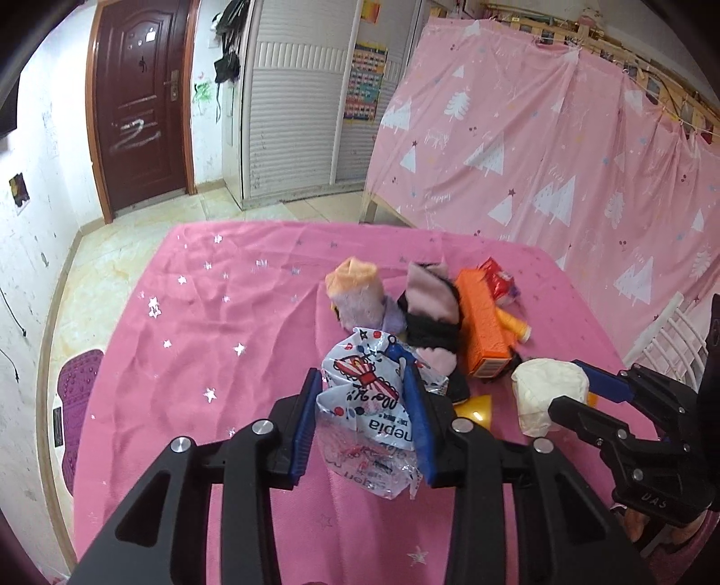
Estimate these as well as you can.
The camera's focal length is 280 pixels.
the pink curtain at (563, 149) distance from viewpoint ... 78.7 centimetres
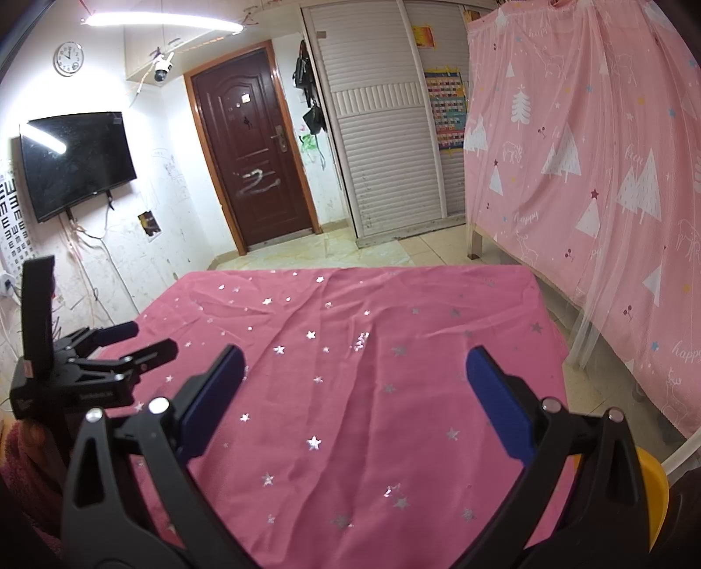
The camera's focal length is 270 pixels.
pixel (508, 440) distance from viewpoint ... 6.5 centimetres
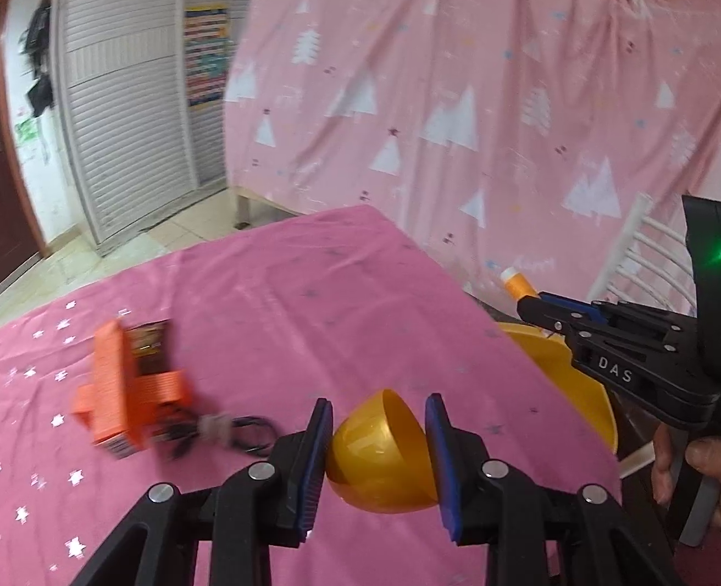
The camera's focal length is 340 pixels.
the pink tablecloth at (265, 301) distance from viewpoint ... 27.5 centimetres
